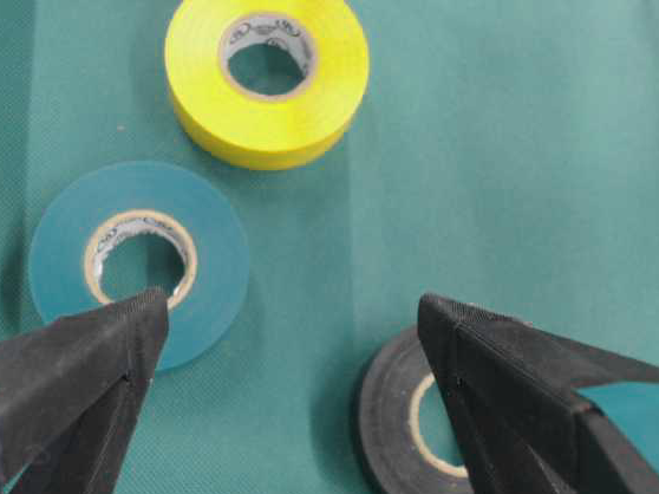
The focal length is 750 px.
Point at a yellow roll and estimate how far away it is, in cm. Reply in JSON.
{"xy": [248, 129], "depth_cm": 26.5}
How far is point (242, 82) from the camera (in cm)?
28.9
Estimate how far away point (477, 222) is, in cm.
28.5
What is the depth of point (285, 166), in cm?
27.8
